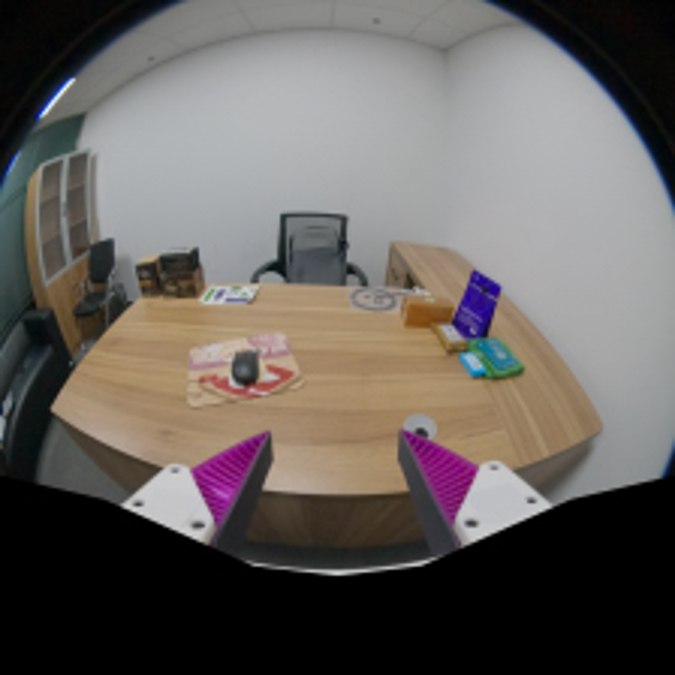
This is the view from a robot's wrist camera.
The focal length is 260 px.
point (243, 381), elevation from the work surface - 1.6 centimeters
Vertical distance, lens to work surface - 41.3 centimeters
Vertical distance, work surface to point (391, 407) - 0.0 centimeters
